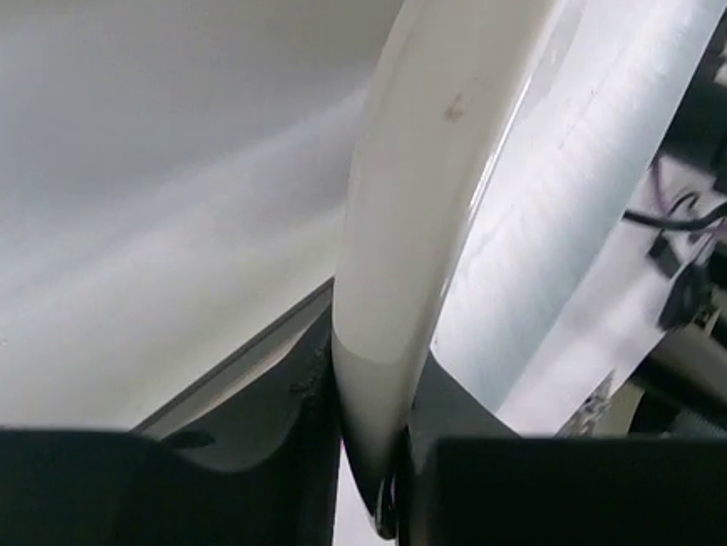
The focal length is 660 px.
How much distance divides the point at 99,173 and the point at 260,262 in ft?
0.274

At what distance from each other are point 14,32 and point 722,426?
4.572 meters

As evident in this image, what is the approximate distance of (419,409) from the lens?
8.7cm

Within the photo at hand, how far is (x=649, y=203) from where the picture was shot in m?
0.570

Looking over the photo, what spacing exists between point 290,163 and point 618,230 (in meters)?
0.394

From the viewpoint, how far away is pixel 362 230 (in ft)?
0.307

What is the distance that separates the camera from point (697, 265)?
0.826 metres

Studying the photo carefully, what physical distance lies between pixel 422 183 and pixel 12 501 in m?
0.061

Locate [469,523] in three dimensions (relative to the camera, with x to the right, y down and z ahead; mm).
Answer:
(5, 12, 32)

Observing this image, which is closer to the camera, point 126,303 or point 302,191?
point 126,303

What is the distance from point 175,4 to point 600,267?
477 millimetres

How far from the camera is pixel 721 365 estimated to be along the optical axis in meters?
3.948

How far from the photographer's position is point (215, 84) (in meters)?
0.209

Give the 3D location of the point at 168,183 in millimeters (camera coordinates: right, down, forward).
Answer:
(-64, -30, 218)

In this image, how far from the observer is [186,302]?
25.3 cm

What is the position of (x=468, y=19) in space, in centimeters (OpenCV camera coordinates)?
(1.3, -3.3, 8.2)

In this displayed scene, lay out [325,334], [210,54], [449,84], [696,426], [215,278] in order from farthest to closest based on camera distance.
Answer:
[696,426]
[215,278]
[210,54]
[325,334]
[449,84]

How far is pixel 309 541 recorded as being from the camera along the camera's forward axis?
6.7 centimetres

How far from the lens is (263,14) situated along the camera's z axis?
0.207 m

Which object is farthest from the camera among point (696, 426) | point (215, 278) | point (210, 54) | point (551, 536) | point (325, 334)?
point (696, 426)

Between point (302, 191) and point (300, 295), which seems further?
point (300, 295)

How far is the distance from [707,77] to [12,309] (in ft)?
1.421

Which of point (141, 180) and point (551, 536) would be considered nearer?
point (551, 536)
